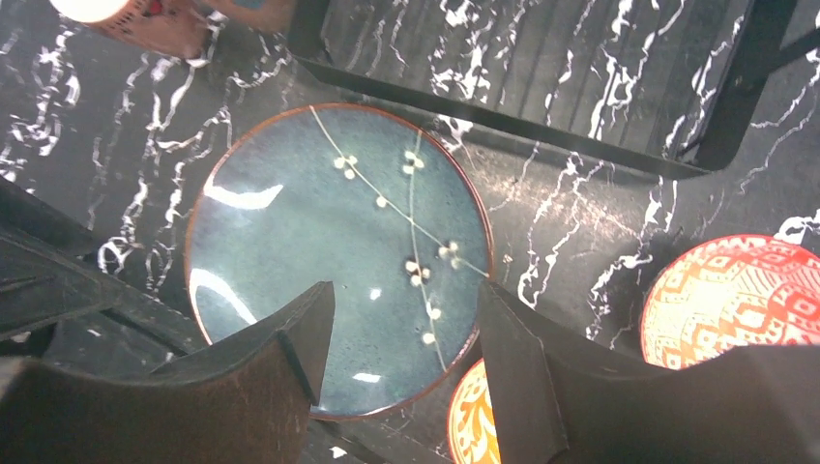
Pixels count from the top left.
Prompt: If every pixel's x were replaced by width minus x, which side would the terracotta mug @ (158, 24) land on, right or left?
Response: right

Prompt: If the two vertical halves of the frame changed places, would the terracotta mug be found to the right of the centre line?
Response: yes

